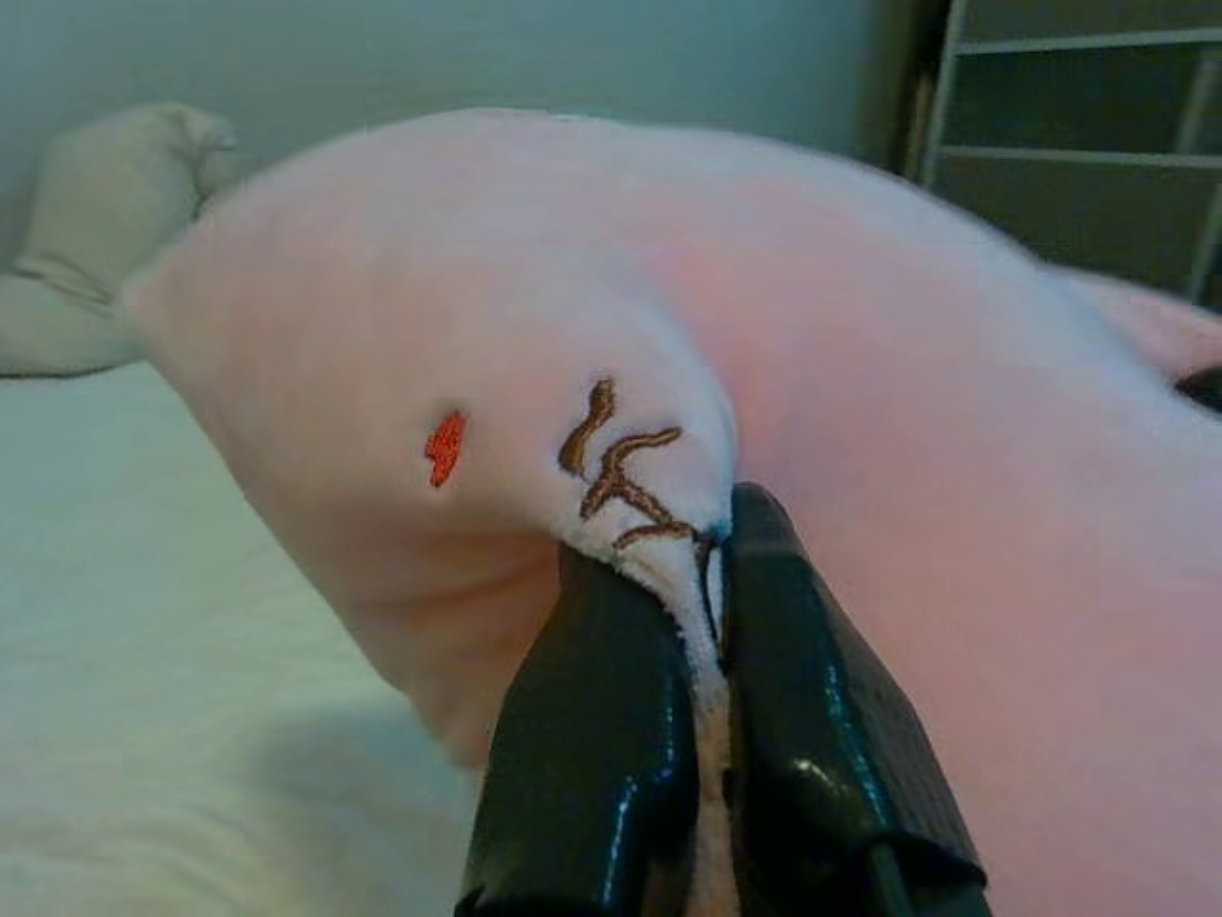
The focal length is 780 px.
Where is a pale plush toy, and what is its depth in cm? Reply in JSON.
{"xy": [125, 180], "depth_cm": 94.0}
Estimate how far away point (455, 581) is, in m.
0.11
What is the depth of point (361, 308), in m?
0.13
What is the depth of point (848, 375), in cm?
12.4
